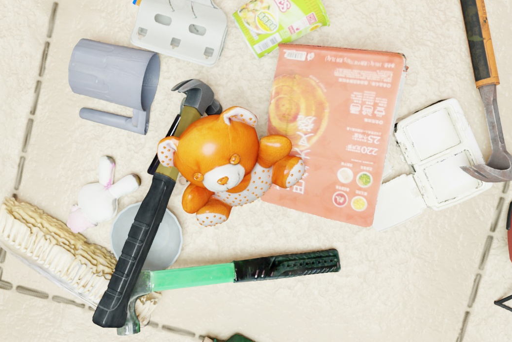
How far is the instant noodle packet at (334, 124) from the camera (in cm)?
60.0
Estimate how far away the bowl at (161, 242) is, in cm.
66.5
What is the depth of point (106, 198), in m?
0.64
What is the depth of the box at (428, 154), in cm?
63.6
